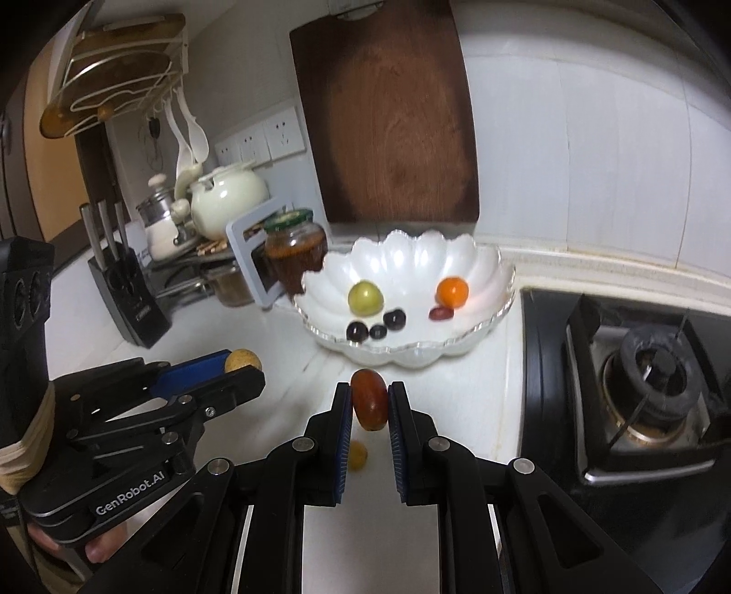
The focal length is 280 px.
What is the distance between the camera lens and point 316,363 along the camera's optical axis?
1.134 ft

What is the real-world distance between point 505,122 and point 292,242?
1.195 feet

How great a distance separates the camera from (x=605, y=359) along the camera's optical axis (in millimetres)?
234

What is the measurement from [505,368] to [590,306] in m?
0.123

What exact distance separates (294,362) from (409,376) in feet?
0.495

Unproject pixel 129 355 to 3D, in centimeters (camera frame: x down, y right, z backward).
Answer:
(9.1, -53.0, -44.9)

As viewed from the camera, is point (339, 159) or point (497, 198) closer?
point (497, 198)

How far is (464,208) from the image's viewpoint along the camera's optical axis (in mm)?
376

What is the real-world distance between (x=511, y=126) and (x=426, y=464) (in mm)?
427

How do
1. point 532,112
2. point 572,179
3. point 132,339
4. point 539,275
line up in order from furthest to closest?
point 132,339 > point 539,275 > point 572,179 > point 532,112

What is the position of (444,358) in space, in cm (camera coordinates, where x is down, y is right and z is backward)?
(5.0, 8.5, -31.0)

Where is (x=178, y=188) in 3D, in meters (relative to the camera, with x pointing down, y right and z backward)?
(-0.238, -0.362, -0.405)

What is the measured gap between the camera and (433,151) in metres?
0.344

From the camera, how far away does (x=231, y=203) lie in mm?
415

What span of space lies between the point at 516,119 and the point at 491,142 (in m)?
0.056

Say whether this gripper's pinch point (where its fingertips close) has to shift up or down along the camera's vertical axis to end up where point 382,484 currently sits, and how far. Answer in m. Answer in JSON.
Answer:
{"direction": "down", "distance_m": 0.106}

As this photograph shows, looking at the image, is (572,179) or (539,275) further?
(539,275)

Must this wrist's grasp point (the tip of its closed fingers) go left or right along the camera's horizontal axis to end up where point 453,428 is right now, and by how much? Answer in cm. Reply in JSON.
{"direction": "right", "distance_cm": 7.6}

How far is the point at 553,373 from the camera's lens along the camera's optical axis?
0.823 ft

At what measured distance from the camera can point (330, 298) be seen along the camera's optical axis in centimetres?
40.7

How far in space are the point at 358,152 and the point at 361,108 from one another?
0.241ft

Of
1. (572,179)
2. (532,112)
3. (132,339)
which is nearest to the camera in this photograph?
(532,112)

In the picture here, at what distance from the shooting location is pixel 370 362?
0.289 metres

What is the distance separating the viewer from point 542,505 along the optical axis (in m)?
0.049

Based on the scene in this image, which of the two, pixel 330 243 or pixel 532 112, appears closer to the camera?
pixel 532 112

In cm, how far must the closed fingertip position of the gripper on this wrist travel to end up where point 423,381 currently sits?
17.5

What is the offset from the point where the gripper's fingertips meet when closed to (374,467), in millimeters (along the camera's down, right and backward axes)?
(97, 3, -91)
